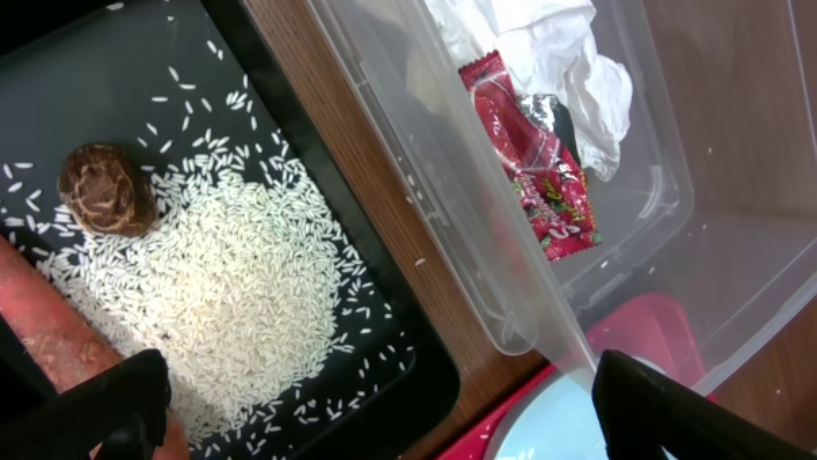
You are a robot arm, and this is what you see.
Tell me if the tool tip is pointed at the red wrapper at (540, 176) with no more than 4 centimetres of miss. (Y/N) N
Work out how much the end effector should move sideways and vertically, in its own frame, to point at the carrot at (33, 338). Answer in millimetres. left 153 millimetres, down 59 millimetres
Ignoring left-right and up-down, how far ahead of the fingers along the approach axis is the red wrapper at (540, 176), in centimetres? around 15 centimetres
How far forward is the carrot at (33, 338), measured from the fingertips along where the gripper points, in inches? around 3 inches
